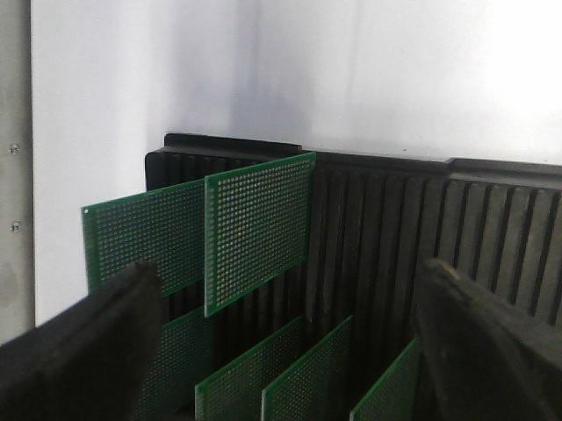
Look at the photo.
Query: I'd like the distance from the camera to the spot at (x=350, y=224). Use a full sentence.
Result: The distance from the camera to the spot at (x=350, y=224) comes out to 8.9 inches.
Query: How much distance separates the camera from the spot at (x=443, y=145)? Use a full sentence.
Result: The camera is separated from the spot at (x=443, y=145) by 9.3 inches.
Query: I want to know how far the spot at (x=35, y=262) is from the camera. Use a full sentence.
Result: In this image, the depth of the spot at (x=35, y=262) is roughly 13.1 inches.
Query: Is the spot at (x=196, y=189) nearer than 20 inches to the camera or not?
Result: yes
